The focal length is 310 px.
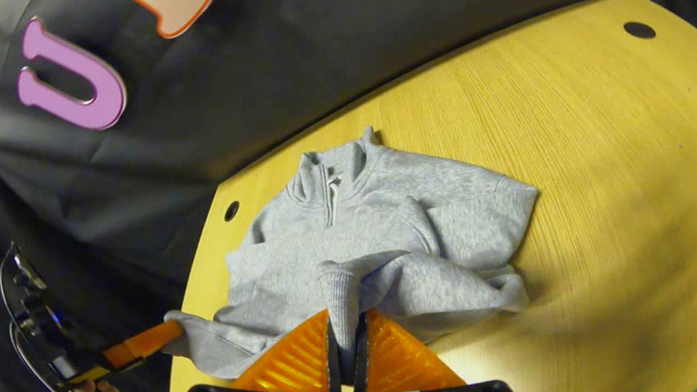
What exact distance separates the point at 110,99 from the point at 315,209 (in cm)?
45.1

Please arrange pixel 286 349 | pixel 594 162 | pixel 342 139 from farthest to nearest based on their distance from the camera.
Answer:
pixel 342 139 > pixel 594 162 > pixel 286 349

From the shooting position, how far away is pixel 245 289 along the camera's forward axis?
432 millimetres

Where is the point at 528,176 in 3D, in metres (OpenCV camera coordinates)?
(0.185, -0.022, 0.267)

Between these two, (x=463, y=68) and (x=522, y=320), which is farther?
(x=463, y=68)

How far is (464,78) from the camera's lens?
1.342 feet

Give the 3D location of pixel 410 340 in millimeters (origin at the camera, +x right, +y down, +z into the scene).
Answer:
(26, 68, 109)

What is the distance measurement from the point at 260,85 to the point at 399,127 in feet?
0.77

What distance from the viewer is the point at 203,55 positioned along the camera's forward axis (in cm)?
37.2

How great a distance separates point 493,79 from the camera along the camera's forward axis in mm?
368

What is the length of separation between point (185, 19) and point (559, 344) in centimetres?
60.5

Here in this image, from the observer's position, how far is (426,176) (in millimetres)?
321

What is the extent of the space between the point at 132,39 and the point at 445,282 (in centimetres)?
54.6

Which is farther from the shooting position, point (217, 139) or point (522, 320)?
point (217, 139)

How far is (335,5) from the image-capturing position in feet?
1.04

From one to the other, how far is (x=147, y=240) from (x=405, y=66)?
2.743 ft

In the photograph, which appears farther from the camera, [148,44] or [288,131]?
[288,131]

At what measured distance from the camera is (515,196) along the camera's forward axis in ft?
0.79

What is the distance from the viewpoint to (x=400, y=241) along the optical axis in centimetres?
28.2

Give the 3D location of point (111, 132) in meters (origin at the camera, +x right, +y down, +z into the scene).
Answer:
(-0.483, -0.143, 0.453)

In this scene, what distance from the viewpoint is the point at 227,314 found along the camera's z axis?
0.39m

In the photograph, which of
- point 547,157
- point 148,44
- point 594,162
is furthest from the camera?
point 148,44

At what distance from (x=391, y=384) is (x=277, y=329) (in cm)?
29.2
